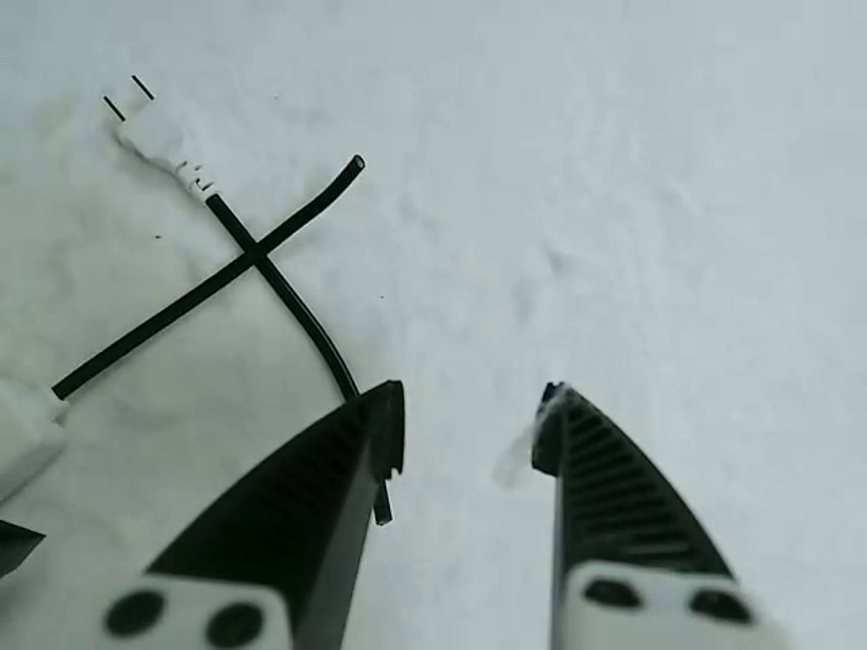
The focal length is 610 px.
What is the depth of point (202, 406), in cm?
20.8
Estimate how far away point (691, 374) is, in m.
0.21
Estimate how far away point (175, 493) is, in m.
0.20
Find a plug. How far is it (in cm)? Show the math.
Location: (152, 132)
Opposite edges: (145, 160), (182, 122)
Apparent size = sqrt((182 - 145)**2 + (160 - 122)**2) = 53 px
Real size ~ 1.9 cm
Distance = focal length * real size / apparent size = 610 * 1.9 / 53 = 21.9 cm
